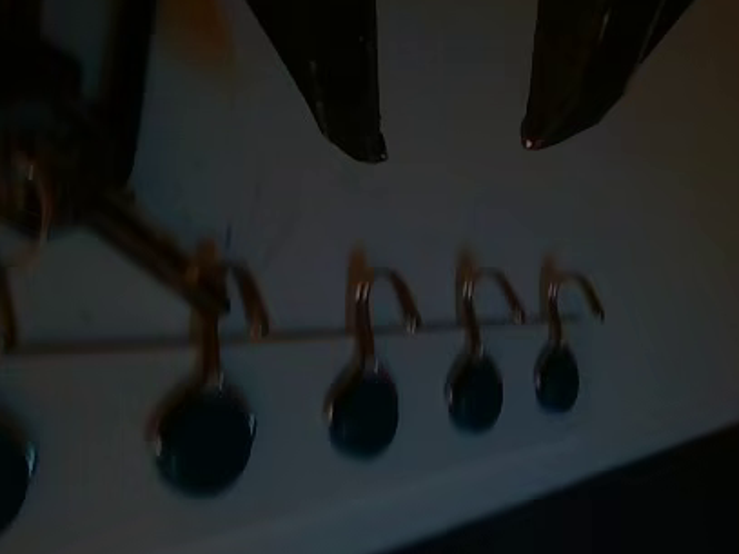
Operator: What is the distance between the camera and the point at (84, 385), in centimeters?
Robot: about 11.5 centimeters
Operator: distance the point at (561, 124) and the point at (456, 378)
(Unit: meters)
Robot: about 0.093 meters
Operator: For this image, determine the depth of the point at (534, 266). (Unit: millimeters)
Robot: about 193 millimeters
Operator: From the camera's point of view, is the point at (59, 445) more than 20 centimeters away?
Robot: no
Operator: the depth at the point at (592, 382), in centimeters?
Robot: about 21.5 centimeters
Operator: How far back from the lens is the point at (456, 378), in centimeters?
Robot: about 17.5 centimeters
